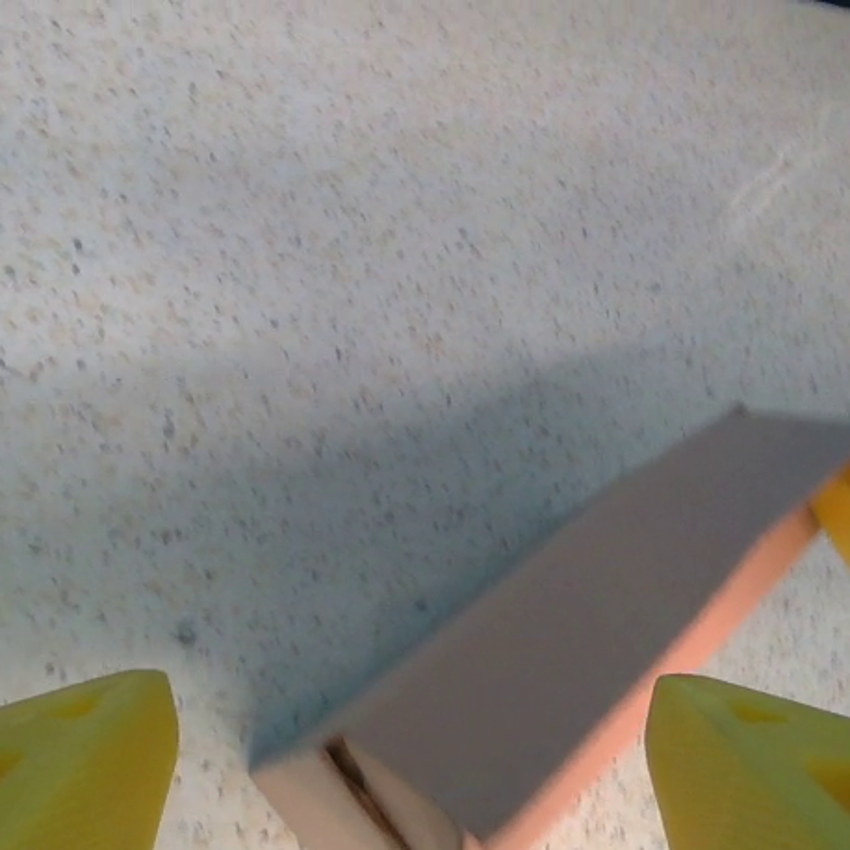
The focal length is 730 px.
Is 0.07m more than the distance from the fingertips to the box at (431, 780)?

yes

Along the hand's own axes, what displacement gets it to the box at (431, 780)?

0.004m right / 0.032m down / 0.015m forward

